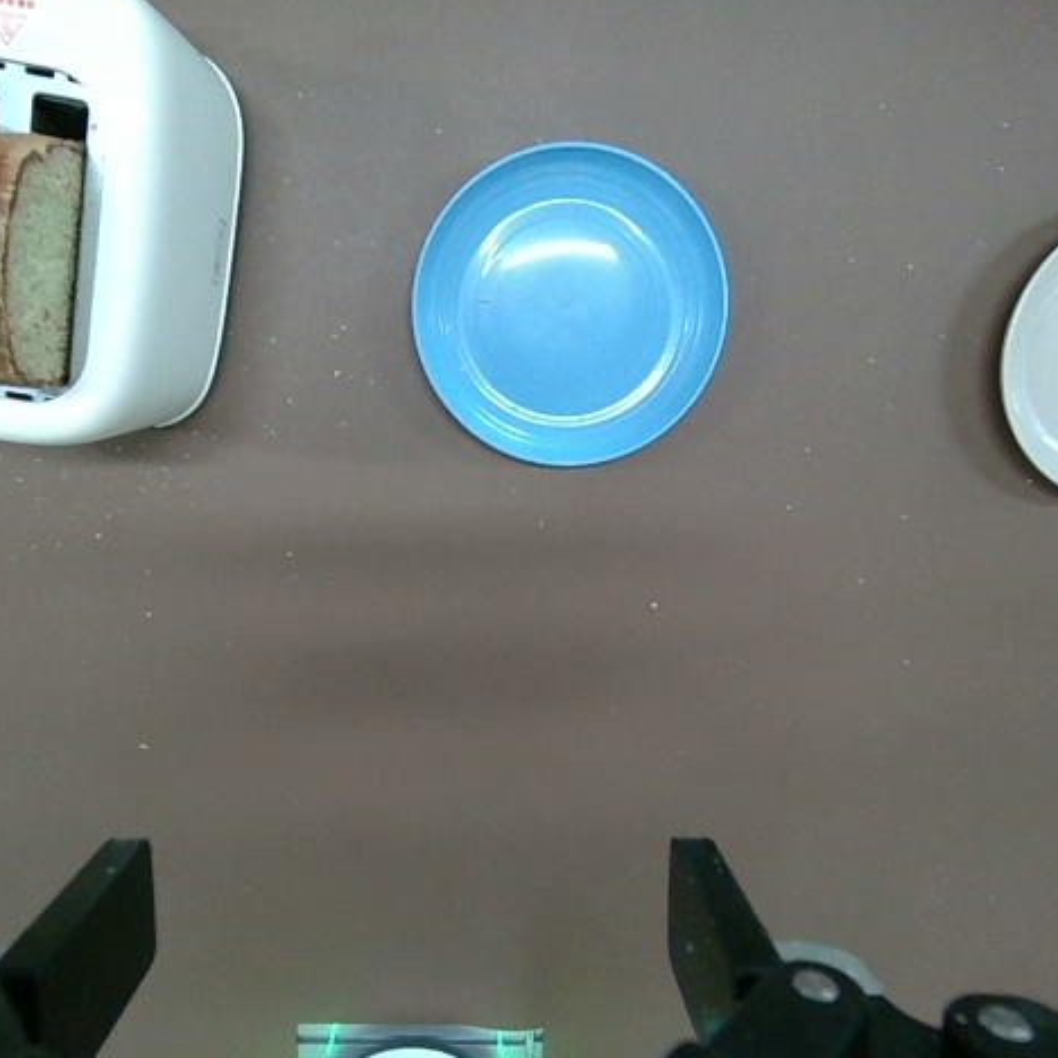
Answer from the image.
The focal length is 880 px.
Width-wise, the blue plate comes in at 8 inches.
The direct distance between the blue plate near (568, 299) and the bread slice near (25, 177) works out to 13 inches.
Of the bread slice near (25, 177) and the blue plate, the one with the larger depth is the blue plate.
